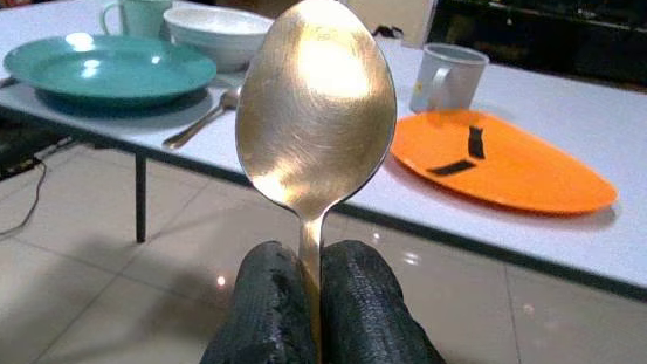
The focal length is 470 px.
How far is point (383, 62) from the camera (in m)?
0.12
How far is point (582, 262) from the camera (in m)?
0.37
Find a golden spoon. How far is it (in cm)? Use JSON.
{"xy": [316, 105], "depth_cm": 11.9}
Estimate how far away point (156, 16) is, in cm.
65.5
